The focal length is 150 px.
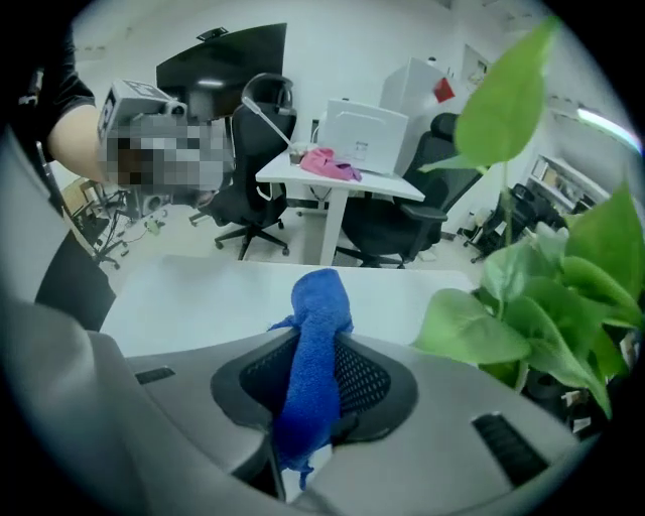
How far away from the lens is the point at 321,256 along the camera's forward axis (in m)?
0.86

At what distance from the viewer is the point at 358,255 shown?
114.9 centimetres

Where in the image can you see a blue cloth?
[315, 338]

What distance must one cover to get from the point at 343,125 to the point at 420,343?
25.54 inches

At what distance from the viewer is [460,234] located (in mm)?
1710

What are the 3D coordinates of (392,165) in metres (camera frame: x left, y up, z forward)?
(-0.289, 0.356, 0.533)

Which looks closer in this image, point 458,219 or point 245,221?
point 245,221

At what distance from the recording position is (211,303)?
0.491ft

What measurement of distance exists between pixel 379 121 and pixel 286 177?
0.40 metres

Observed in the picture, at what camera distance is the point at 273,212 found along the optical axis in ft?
3.02

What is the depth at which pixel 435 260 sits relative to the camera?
142.1cm

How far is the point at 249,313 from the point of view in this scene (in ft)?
0.49

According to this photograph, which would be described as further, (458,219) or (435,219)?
(458,219)

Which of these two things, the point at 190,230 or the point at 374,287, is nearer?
the point at 374,287

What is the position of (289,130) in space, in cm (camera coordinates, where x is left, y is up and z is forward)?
(19.0, 74.3, 75.8)

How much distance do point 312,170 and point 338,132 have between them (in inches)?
7.46

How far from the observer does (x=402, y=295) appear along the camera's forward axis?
0.19 metres

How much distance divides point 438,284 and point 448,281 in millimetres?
31
